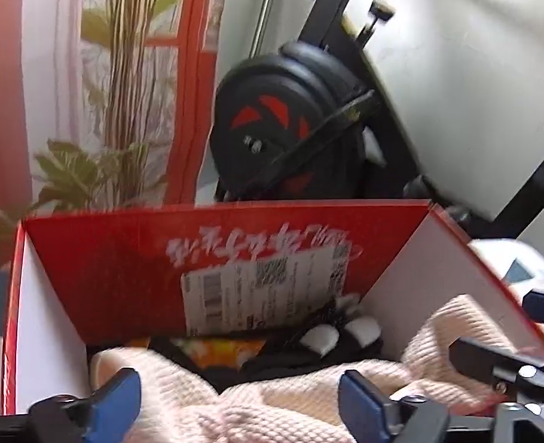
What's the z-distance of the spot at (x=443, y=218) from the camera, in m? 0.340 m
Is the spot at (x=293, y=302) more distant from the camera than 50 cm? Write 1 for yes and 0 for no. 0
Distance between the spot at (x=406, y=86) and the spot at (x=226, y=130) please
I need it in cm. 50.3 cm
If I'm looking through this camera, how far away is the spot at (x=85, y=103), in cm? 63.4 cm
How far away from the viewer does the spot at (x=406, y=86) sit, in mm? 1142 mm
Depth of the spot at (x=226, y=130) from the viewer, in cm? 118.5 cm
